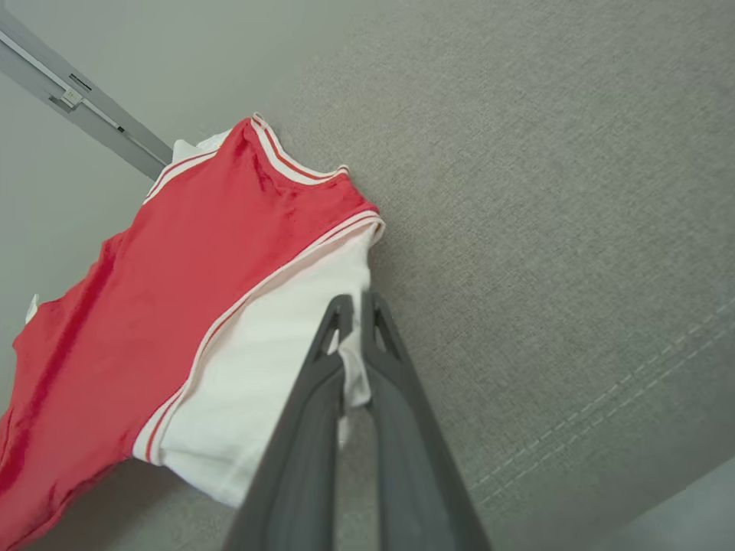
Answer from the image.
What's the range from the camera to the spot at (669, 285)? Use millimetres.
164
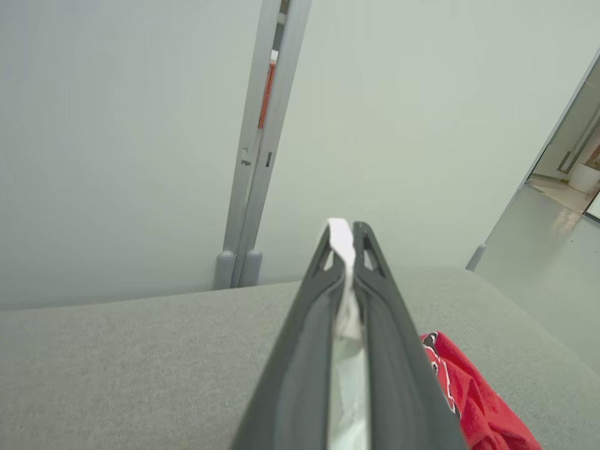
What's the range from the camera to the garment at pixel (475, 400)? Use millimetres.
321
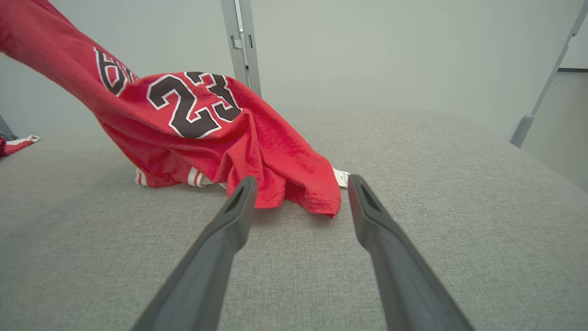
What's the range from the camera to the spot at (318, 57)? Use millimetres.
705
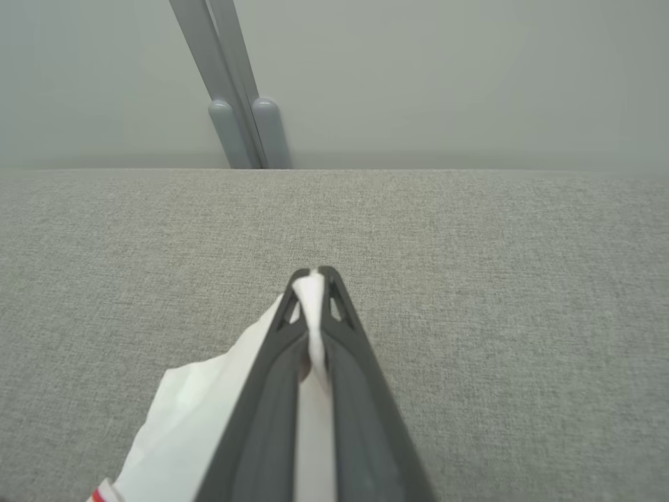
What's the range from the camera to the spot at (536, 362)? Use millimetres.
170
